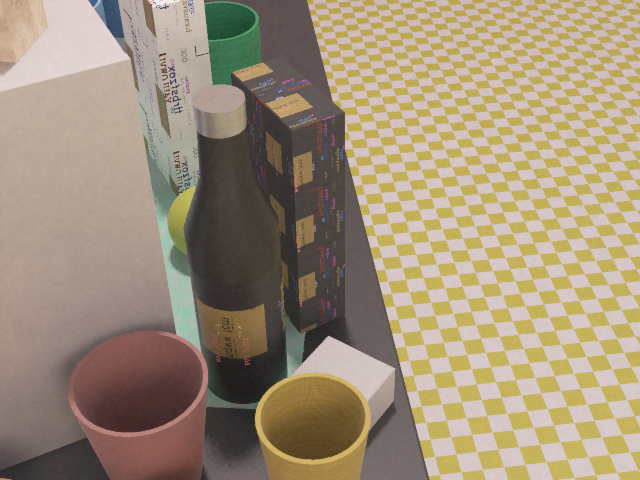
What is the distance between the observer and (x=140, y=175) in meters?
0.536

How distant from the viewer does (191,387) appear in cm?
60.0

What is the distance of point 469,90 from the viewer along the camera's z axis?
7.572 ft

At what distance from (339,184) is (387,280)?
116.9 cm

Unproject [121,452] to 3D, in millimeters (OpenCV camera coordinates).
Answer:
(-114, 123, 546)

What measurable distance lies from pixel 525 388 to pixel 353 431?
108.8 cm

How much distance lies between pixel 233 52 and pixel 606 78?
1648 millimetres

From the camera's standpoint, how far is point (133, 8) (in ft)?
2.527

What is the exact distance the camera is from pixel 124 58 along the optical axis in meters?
0.491

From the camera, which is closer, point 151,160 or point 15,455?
point 15,455

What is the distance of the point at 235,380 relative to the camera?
646 mm

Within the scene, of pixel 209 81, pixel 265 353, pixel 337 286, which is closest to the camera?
pixel 265 353

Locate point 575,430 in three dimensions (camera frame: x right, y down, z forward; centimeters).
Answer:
(41.2, 30.7, 152.5)

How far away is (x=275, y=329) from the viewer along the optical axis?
0.632 m

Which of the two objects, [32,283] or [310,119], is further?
[310,119]

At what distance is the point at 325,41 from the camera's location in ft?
8.216

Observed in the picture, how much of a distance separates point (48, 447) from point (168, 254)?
0.675 feet
